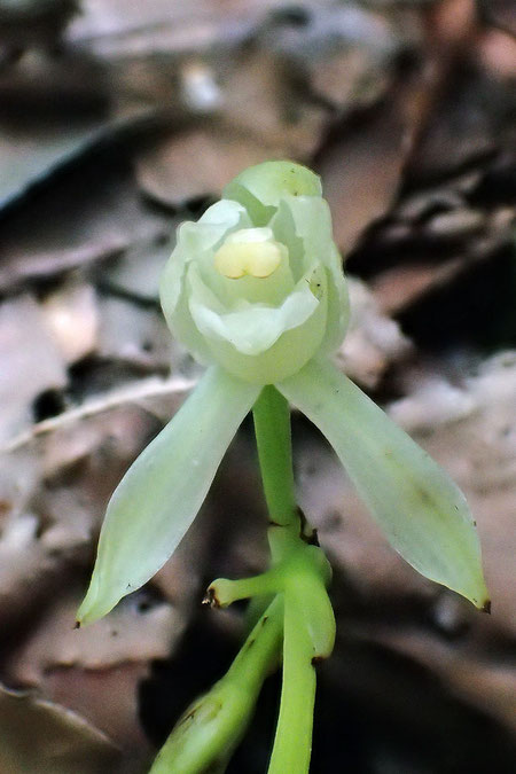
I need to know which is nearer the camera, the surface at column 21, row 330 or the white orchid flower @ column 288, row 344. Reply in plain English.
the white orchid flower @ column 288, row 344
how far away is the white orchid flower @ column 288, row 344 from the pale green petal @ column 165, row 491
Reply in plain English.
It's about 1.1 centimeters.
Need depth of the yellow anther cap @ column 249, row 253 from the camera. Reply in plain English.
Approximately 7.0 centimeters.
